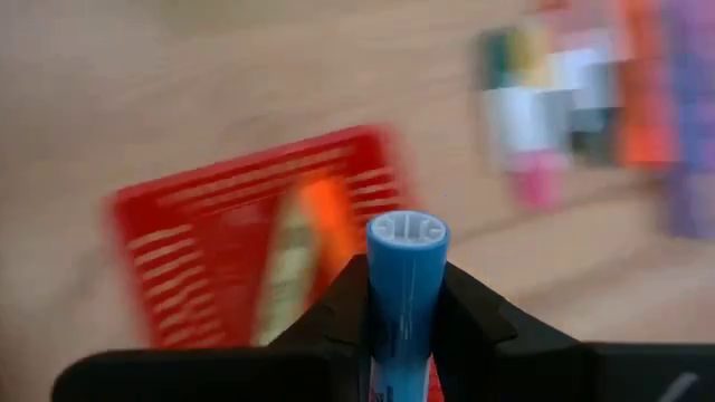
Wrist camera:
Q1. how far is it point <216, 132> to the blue marker seen at <406, 278>
Answer in cm.
A1. 16.7

Q2. what depth is the blue marker seen at <406, 278> at
Answer in cm.
A2. 7.6

Q3. Say the depth of point <422, 112>. Answer in cm.
A3. 22.6

Q4. What is the distance between point <611, 160> and point <422, 112>, measured point to point, in cm?
A4. 14.2

Q5. Say which is nearer to the lens: point <216, 132> or point <611, 160>.
A5. point <216, 132>

Q6. In the actual world, point <456, 61> is how far from point <657, 38>, in cm?
A6. 15.4

Q7. Guess how far point <456, 61> is from the lens. Answer in cm.
A7. 23.0

Q8. Find out if point <219, 337> is farther than 9 centimeters from the camera
A8. yes

